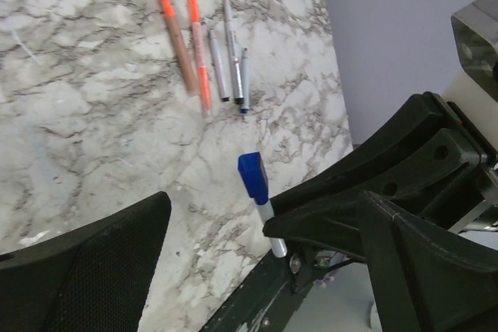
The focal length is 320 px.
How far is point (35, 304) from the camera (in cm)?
6.6
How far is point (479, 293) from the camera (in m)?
0.061
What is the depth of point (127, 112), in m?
0.283
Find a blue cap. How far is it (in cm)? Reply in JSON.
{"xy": [250, 160], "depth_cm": 17.0}
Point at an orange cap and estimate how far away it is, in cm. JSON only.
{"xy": [169, 12], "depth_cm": 31.6}
